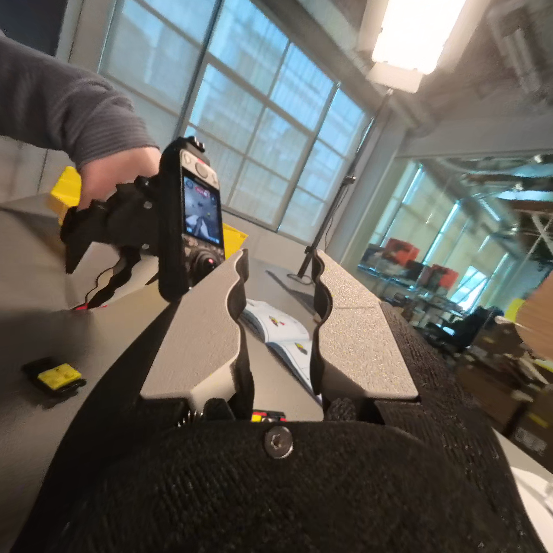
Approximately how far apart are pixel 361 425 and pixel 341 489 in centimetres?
1.3

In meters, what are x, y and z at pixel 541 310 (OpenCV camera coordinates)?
(0.319, 0.041, 0.285)

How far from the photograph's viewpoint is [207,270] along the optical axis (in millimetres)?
154

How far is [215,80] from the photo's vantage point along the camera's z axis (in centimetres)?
254.6

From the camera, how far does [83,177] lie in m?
0.201

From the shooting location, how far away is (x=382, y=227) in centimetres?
437.1

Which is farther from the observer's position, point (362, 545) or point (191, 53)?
point (191, 53)

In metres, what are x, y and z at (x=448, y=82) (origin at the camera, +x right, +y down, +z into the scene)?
(1.930, -2.164, 2.645)

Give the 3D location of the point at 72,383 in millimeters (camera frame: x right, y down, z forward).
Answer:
(-138, 72, 169)

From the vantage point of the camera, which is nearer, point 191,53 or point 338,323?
point 338,323

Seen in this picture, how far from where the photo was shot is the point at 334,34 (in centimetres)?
222.8

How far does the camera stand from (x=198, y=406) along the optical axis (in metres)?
0.065

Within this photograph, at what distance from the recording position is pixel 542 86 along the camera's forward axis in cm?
200.9

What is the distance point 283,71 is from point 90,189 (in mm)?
3468

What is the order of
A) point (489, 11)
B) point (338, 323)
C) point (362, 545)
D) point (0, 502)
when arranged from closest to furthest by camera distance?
point (362, 545), point (338, 323), point (0, 502), point (489, 11)

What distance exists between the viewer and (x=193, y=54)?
2.392 m

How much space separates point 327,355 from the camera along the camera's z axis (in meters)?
0.073

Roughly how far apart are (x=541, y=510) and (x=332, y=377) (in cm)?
37.8

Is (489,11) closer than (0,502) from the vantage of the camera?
No

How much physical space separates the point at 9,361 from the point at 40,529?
0.195 metres

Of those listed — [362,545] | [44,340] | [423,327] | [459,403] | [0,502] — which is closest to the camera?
[362,545]

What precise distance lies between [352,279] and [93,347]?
0.229 m
